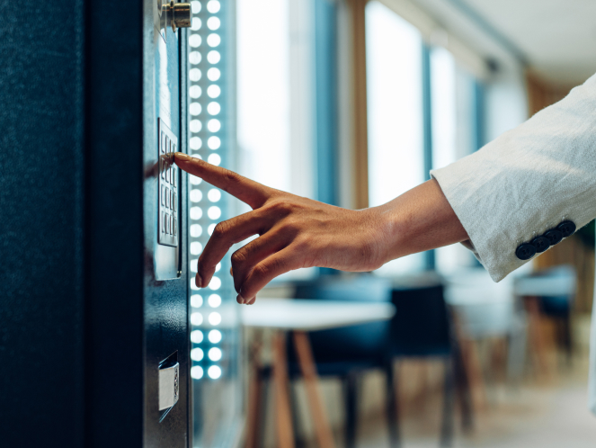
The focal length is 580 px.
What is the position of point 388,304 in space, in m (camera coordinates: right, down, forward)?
(0.51, 0.45, 3.23)

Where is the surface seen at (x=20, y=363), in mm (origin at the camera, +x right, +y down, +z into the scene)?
(-205, 103, 425)

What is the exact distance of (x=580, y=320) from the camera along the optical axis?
350 inches

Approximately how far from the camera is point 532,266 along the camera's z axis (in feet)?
26.4

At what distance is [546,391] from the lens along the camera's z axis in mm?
4775

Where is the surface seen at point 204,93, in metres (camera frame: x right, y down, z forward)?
(-0.21, -0.29, 1.29)

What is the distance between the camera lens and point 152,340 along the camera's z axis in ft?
1.46

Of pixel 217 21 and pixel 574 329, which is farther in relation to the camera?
pixel 574 329

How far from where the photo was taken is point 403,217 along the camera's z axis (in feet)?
1.83

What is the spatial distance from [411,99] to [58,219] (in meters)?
5.26

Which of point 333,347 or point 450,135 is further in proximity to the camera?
point 450,135

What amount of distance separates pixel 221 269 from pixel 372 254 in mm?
1041

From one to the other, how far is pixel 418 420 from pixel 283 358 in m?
1.86

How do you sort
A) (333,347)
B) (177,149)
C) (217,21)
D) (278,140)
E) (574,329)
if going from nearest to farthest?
(177,149) < (217,21) < (333,347) < (278,140) < (574,329)

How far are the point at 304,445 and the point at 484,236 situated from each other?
114 inches

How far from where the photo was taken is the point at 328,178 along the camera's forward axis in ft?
13.4

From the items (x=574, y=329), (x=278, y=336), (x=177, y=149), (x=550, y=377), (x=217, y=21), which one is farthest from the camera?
(x=574, y=329)

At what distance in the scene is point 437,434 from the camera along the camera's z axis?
11.7 ft

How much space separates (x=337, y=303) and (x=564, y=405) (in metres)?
2.34

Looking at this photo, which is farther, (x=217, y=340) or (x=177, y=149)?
(x=217, y=340)

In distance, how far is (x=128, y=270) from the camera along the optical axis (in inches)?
16.6

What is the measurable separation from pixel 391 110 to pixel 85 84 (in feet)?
15.6

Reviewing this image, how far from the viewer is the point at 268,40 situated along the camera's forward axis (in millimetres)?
3542
